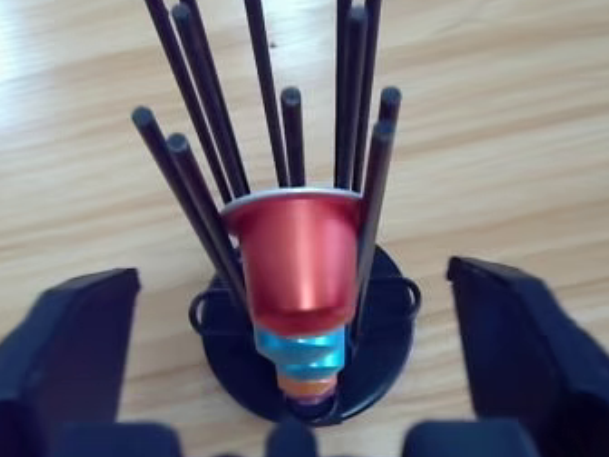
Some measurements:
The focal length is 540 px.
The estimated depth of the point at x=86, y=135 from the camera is 33.6 centimeters.
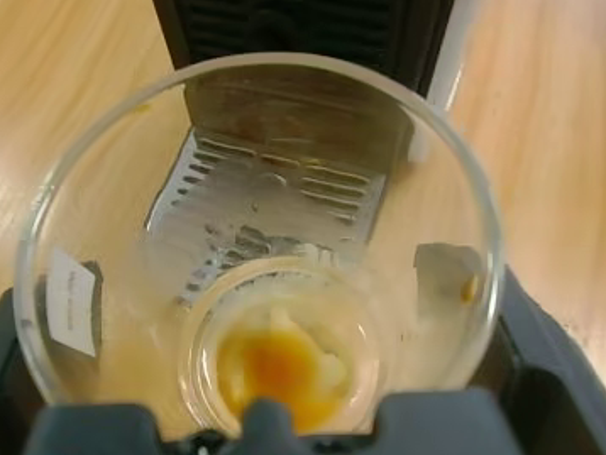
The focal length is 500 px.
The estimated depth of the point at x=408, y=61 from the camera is 15.8 centimeters.
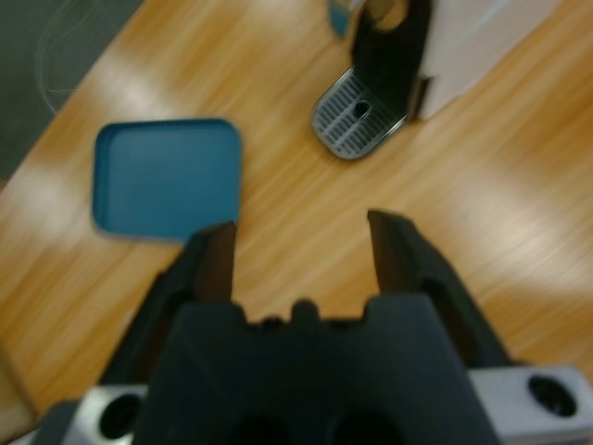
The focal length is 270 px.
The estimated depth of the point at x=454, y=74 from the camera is 22.9 centimeters.
